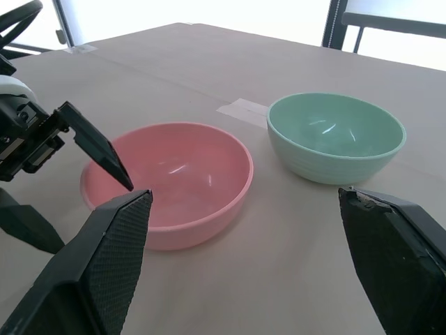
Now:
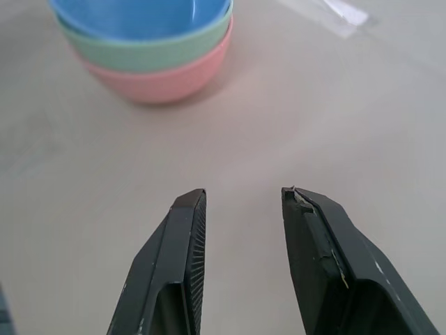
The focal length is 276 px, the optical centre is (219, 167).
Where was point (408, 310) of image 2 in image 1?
on the gripper
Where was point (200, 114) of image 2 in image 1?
[232, 244]
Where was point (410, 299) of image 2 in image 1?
on the gripper
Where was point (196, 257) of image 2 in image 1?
on the gripper
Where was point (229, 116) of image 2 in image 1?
[263, 240]
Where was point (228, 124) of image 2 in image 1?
[266, 250]
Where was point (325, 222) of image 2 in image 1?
on the gripper
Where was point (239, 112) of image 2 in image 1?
[271, 235]
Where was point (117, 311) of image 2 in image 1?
on the gripper
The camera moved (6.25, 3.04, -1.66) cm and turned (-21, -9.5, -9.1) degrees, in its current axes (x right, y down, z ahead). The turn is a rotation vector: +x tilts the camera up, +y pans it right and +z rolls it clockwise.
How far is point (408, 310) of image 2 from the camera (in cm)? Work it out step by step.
In image 1: it moves with the camera, so can't triangulate
Depth by eye ≈ 5.3 cm
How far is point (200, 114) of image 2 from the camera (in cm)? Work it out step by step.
In image 1: (232, 244)
Lens distortion: small
Corrected for the turn = (232, 244) rotated by (21, 9.5, 9.1) degrees = (273, 146)
Disparity in x = 273 - 200 = 73 px
Pixels from centre = 273 - 219 = 54 px
Depth = (focal length * move right - pixels from centre * move ahead) / disparity = (276 * 6.25 - 54 * (-1.66)) / 73 = (1725 - (-89.64)) / 73 = 1814.64 / 73 = 24.9 cm
